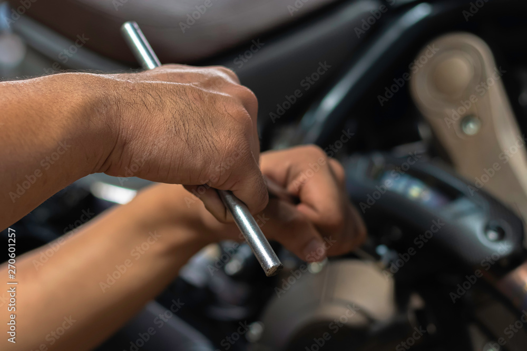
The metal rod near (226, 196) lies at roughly 51.5 centimeters from the camera.
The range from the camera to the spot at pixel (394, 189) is 71.1 centimeters.
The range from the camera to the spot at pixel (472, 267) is 63.6 centimeters.
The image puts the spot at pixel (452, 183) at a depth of 68.6 centimeters.
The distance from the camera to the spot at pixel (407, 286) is 71.3 centimeters.
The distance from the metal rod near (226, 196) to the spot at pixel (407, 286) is 28.1 centimeters.
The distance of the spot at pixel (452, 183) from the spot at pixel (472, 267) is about 9.0 centimeters.
